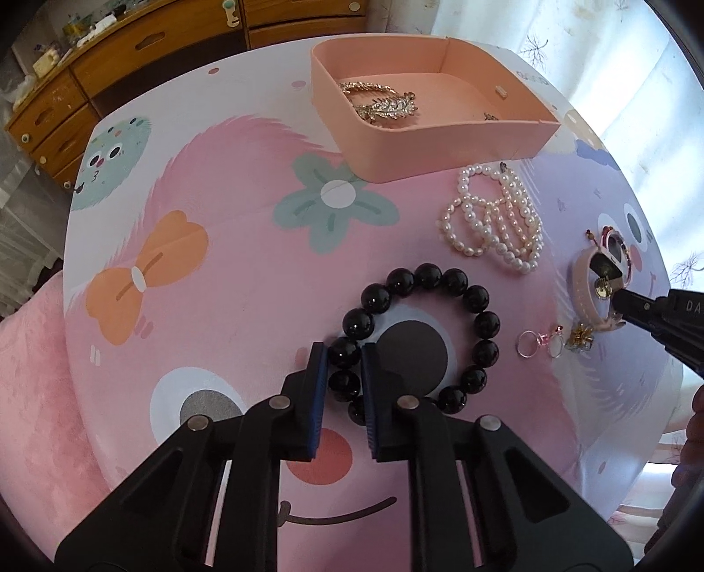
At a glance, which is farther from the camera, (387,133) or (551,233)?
(551,233)

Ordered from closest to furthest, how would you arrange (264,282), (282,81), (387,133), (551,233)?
(387,133) < (264,282) < (551,233) < (282,81)

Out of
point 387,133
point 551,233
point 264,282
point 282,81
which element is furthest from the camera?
point 282,81

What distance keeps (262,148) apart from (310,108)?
0.06 m

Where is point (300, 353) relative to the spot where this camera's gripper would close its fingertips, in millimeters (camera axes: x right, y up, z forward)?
(-22, -4, 2)

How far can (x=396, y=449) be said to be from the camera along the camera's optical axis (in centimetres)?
6.0

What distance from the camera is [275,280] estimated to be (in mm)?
143

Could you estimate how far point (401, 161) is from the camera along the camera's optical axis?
0.15m

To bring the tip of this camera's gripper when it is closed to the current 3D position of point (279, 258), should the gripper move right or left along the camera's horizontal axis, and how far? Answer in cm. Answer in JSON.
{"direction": "left", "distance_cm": 3.6}

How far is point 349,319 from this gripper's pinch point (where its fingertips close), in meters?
0.01

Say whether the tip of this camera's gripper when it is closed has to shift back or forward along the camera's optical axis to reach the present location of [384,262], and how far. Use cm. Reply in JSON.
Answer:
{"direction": "forward", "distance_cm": 1.9}

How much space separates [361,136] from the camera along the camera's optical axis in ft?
0.43

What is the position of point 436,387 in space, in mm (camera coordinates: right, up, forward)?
(48, -59, 130)

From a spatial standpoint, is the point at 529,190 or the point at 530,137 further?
the point at 529,190

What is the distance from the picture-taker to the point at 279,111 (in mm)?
183

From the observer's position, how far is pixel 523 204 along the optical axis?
0.16 metres

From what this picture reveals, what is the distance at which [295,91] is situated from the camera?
0.19 m

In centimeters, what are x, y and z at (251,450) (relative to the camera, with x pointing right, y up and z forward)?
(-2.3, -4.2, 5.3)

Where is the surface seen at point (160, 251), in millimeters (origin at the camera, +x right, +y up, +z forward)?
(-118, 16, 143)

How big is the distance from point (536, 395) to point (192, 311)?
21.6 cm

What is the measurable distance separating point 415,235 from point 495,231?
0.195 feet

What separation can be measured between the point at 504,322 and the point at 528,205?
96 millimetres

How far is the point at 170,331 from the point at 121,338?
0.142 ft

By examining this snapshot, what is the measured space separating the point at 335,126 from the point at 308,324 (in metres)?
0.13

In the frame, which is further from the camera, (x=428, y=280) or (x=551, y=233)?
(x=551, y=233)

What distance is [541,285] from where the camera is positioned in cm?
15.1

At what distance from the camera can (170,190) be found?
0.16 m
